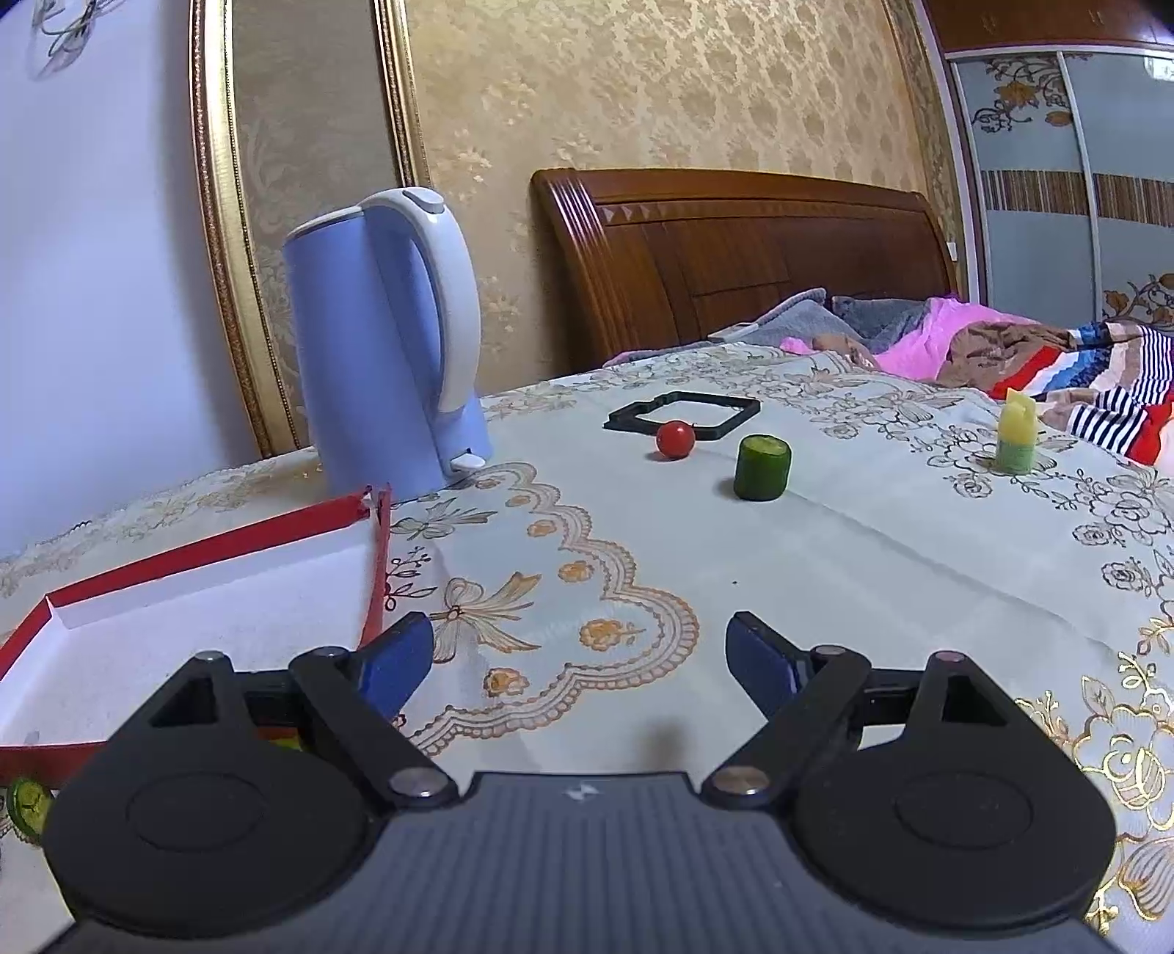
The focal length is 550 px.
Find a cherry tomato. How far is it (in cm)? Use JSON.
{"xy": [674, 435], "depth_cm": 38.6}
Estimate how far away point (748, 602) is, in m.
0.229
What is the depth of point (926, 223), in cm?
168.5
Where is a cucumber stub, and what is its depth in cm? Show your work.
Pixel: (764, 459)
Edge pixels: (757, 501), (767, 435)
Span in pixels = sqrt((767 - 757)**2 + (501 - 435)**2) = 67 px
Real span ~ 4.0 cm
Depth = focal length * real span / span in pixels = 550 * 4.0 / 67 = 32.8 cm
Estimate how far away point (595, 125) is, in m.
1.035
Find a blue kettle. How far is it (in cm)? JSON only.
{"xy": [381, 273], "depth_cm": 35.8}
